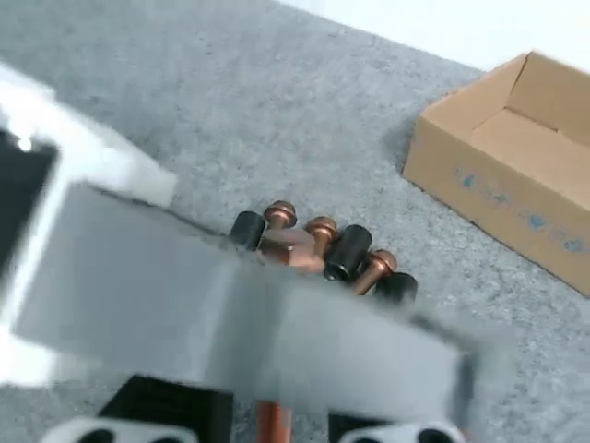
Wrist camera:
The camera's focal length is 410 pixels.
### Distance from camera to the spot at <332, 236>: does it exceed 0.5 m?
No

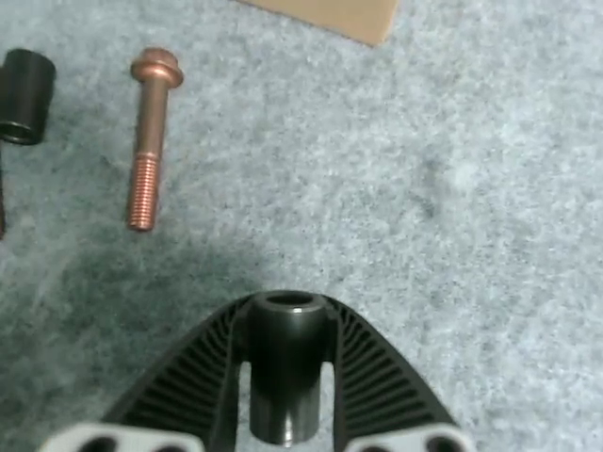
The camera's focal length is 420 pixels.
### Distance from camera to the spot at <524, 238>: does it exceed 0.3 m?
No

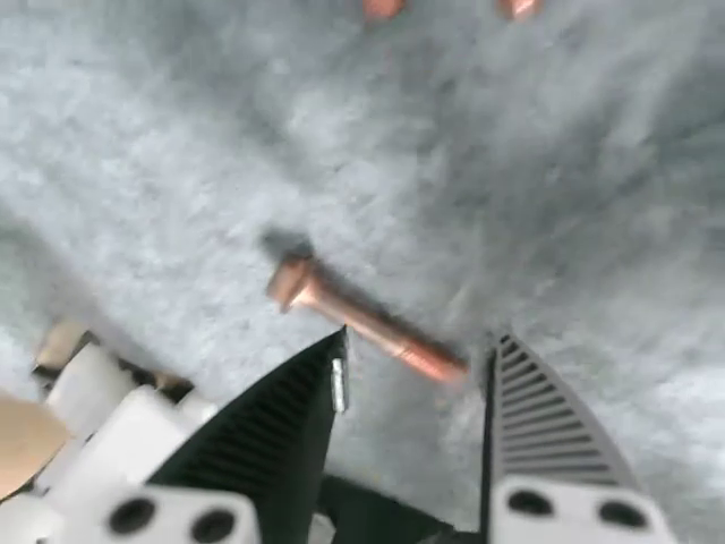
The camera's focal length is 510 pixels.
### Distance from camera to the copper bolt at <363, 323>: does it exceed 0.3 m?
No

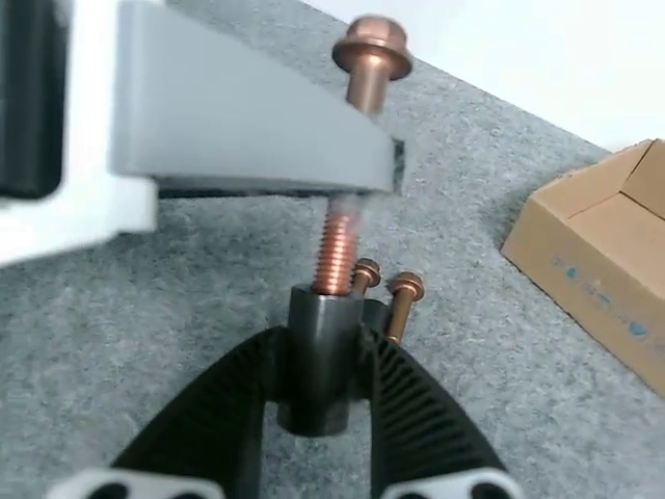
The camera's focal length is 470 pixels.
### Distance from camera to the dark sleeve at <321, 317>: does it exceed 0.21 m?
No

